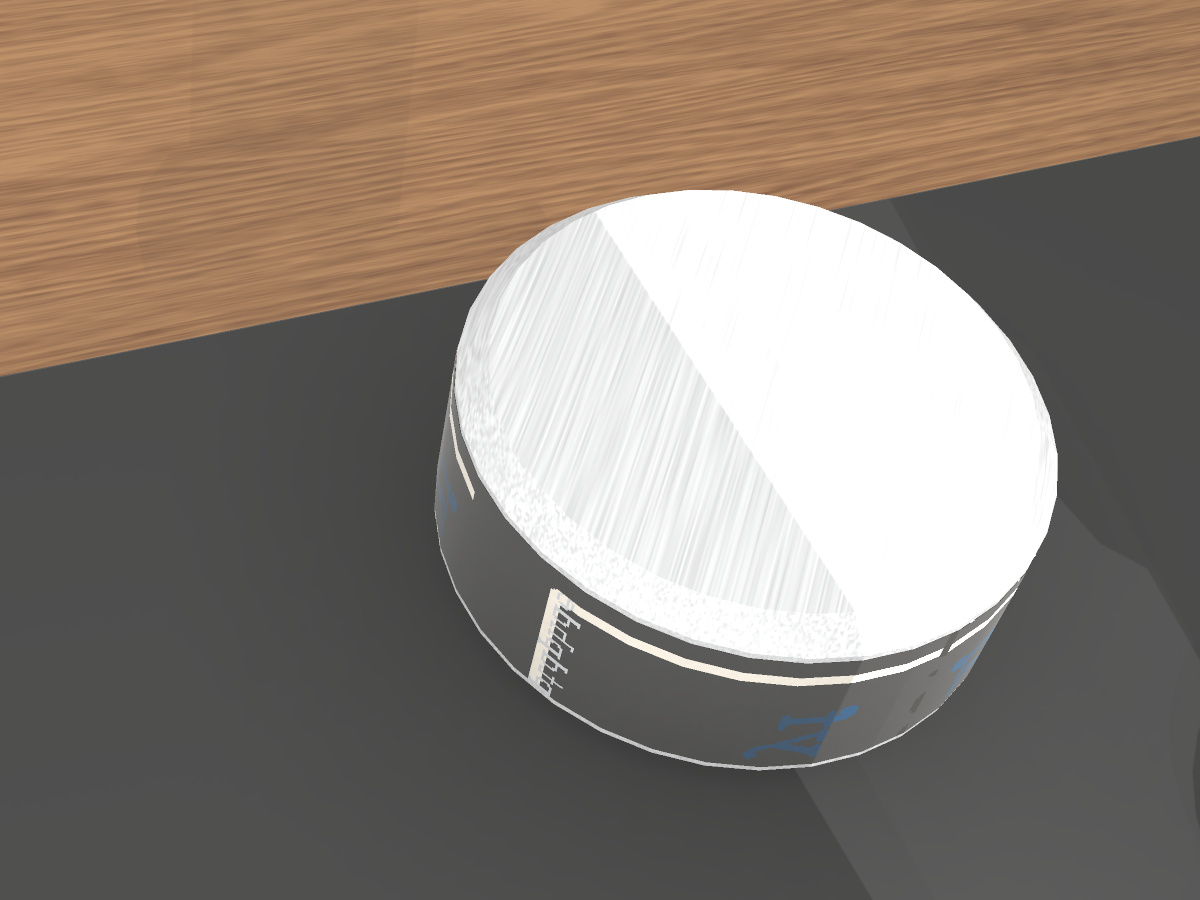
Measured from the camera, the farther of the spot at pixel x=164, y=879 and the spot at pixel x=1075, y=90 is the spot at pixel x=1075, y=90.
The range from the camera to the can at x=738, y=477 is twenty-five centimetres.
The distance between the lens and the spot at pixel x=467, y=260 is one hundred fifty-nine centimetres.
The spot at pixel x=686, y=475 sits twenty-five centimetres from the camera.
The camera sees the spot at pixel x=984, y=537 at a depth of twenty-five centimetres.
In camera coordinates, the spot at pixel x=685, y=594 has a depth of twenty-three centimetres.
The distance separating the spot at pixel x=164, y=879 and the can at x=738, y=477 is roughly nine centimetres.
